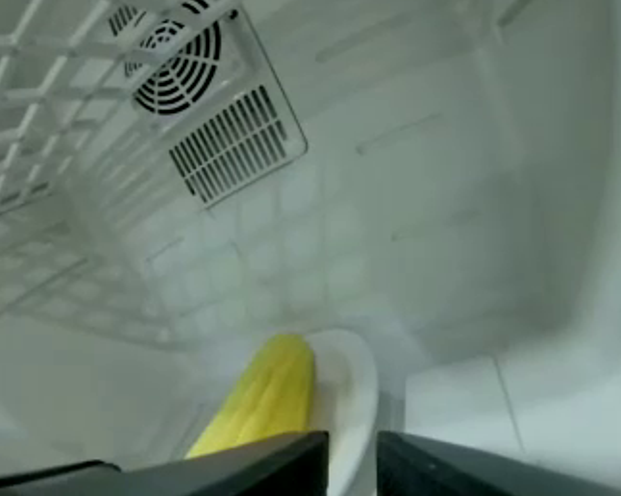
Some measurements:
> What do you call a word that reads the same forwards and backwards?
A palindrome
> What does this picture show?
It shows a gripper reaching into a white, fridge-like compartment where a yellow object sits on a white dish.
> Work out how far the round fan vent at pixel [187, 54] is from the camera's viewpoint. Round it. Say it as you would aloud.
seventeen centimetres
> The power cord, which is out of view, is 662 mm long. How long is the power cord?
The power cord is 662 mm long.
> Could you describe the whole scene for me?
The view looks into a pale, box-like interior that resembles a fridge or freezer, with a vented panel on the back wall and a white wire rack at the upper left. Below, a yellow, ridged object rests on a white dish. Dark gripper fingers reach in from the bottom edge.
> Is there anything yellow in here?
Yes, there is.
